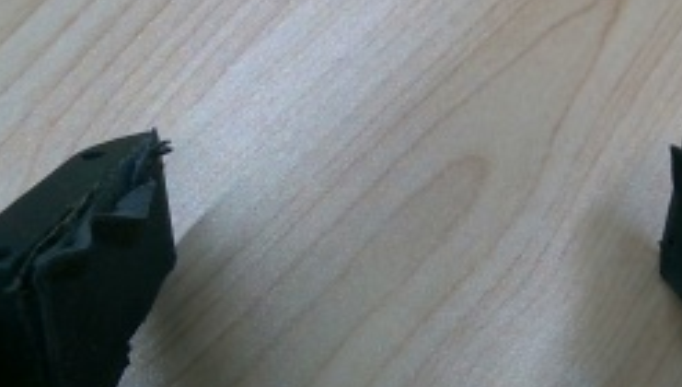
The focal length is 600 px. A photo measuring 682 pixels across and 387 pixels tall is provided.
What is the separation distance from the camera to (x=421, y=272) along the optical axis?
0.323 feet

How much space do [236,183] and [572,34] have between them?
0.071 metres

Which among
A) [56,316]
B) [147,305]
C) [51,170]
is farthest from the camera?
[51,170]

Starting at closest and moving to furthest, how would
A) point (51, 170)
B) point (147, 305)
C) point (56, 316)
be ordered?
1. point (56, 316)
2. point (147, 305)
3. point (51, 170)

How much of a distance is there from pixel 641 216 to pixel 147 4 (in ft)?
0.337

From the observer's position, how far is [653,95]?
0.358ft

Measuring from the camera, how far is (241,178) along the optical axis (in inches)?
4.20

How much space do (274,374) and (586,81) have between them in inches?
3.04

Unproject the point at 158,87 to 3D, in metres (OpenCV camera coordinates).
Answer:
(-0.034, -0.020, 0.115)

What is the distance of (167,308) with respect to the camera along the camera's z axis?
99 millimetres

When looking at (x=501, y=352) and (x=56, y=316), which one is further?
(x=501, y=352)

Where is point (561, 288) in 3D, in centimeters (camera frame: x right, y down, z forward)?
(3.6, 1.5, 9.6)

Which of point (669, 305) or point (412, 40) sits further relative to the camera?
point (412, 40)

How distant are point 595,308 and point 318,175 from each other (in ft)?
0.167

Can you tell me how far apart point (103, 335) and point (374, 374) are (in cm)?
4.0

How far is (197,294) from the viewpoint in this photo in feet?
0.325

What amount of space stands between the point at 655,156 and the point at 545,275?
3.1 centimetres

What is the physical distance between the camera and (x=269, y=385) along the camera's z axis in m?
0.093

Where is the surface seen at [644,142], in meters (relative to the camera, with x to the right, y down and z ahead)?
(0.055, -0.009, 0.105)

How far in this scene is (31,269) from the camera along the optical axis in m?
0.064

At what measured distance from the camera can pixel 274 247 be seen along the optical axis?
0.101 metres

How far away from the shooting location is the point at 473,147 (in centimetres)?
10.7

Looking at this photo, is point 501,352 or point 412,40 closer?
point 501,352
